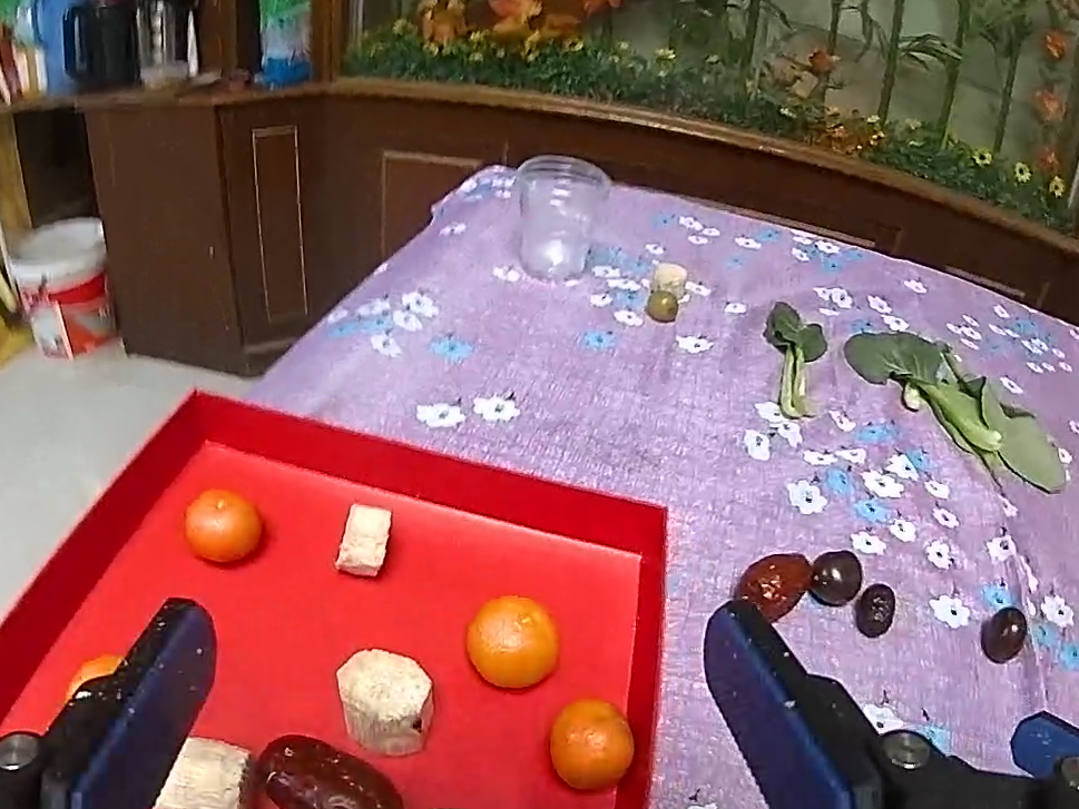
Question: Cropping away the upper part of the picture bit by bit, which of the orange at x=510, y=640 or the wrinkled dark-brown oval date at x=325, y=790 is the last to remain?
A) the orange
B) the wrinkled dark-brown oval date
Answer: B)

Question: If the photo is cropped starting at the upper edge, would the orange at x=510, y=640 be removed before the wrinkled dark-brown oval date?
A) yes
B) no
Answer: A)

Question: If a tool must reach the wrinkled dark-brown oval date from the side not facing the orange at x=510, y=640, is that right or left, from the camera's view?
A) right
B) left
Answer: B)

